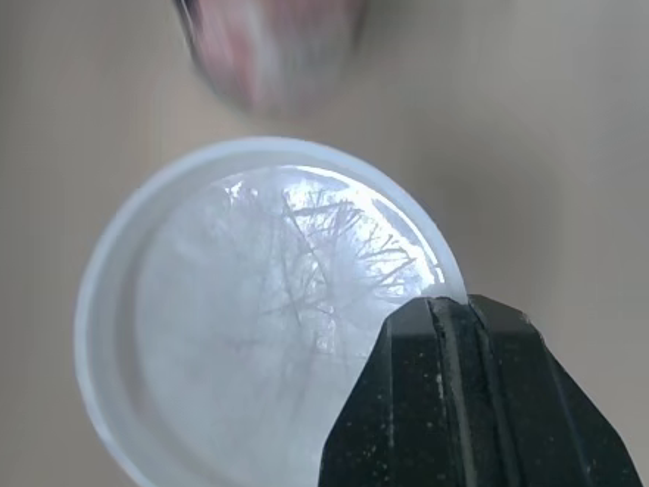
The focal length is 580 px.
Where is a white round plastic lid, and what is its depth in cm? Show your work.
Position in the image: (243, 281)
Edge pixels: (140, 484), (355, 159)
Apparent span = √((355 − 140)² + (484 − 159)²) = 390 px
Physical span ≈ 6.9 cm
Depth = focal length × physical span / apparent span = 580 × 6.9 / 390 = 10.3 cm
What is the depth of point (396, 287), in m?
0.111
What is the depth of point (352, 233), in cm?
11.1
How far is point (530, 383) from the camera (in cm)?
6.7
